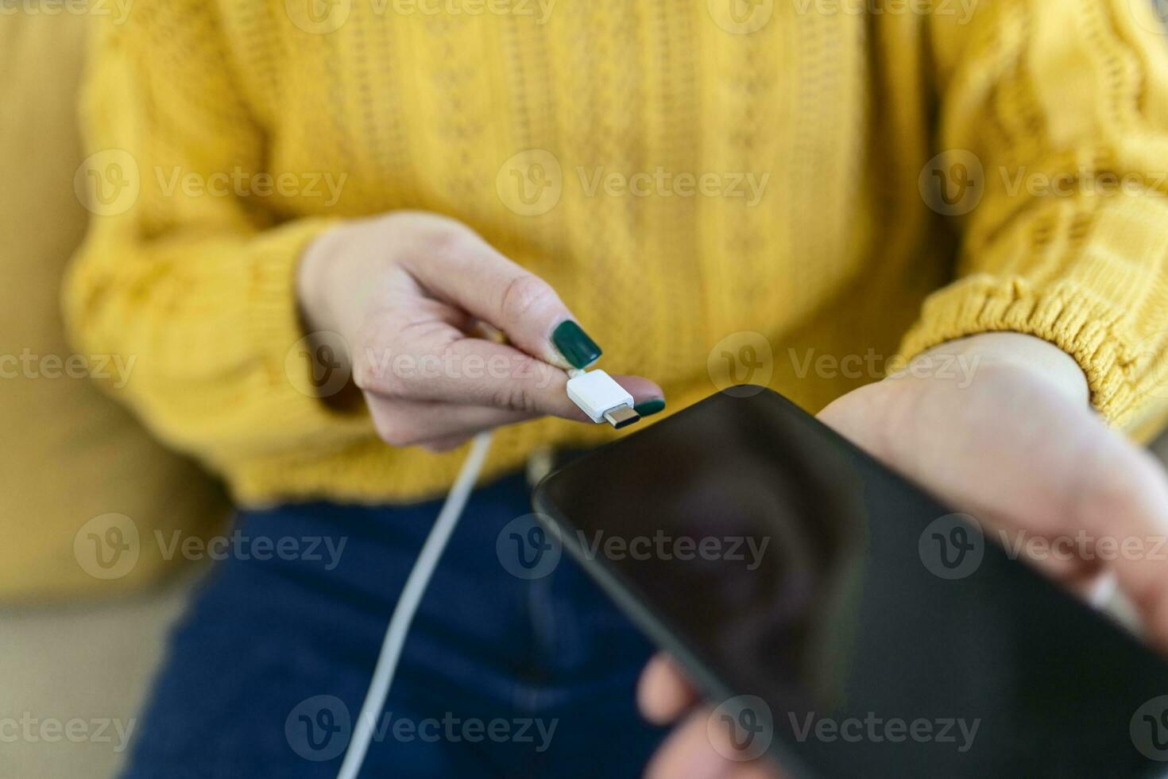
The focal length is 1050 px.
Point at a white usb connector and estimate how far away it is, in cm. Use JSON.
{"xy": [601, 397], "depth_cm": 29.9}
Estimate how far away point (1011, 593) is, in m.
0.255
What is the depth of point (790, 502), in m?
0.273
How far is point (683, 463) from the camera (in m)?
0.284
